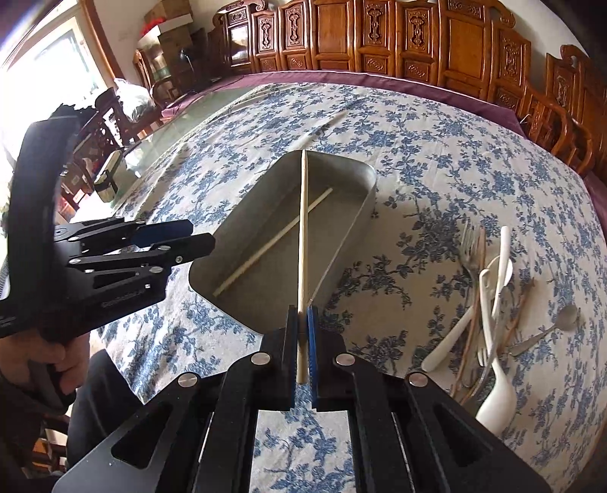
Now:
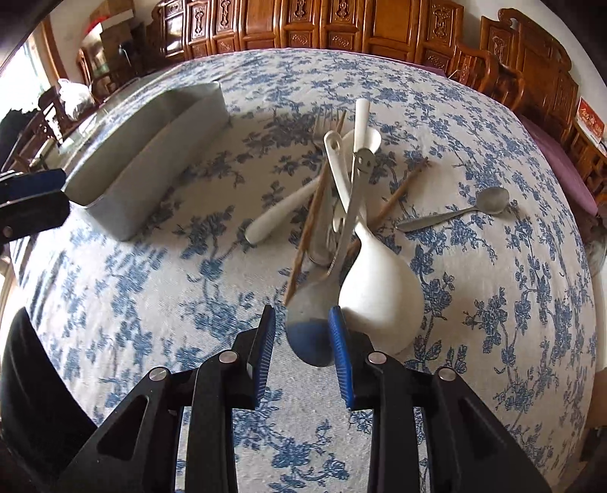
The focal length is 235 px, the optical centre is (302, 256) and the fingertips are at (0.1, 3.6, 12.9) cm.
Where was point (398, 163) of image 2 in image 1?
[516, 286]
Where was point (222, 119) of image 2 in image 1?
[371, 207]
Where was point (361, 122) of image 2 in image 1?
[504, 254]
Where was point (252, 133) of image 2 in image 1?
[403, 234]
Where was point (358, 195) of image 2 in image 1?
[497, 334]
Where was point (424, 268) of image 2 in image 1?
[518, 381]
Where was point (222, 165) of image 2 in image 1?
[384, 277]
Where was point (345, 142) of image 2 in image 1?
[489, 272]
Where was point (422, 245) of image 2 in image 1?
[520, 364]
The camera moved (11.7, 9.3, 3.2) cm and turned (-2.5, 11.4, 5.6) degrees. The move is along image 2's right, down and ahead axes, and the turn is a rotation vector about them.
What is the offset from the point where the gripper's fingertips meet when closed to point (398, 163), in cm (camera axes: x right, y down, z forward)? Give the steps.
Match in image 1: (516, 286)
Lens distortion: too large to triangulate
Depth ≈ 20.1 cm
Right of the camera ≈ 9.4 cm
Down from the camera ≈ -9.0 cm
Offset = (right, down, depth) - fingertips = (9.4, -9.0, 20.1) - (0.1, 3.6, 12.9) = (9.3, -12.6, 7.2) cm
Between the fingers? no
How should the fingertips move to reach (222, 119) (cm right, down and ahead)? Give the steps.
Match in image 1: (371, 207)
Lens distortion: too large to triangulate
Depth ≈ 23.5 cm
Right of the camera ≈ -9.5 cm
Down from the camera ≈ -16.4 cm
Offset = (right, down, depth) - fingertips = (-9.5, -16.4, 23.5) - (0.1, 3.6, 12.9) = (-9.6, -20.0, 10.6) cm
Between the fingers? no
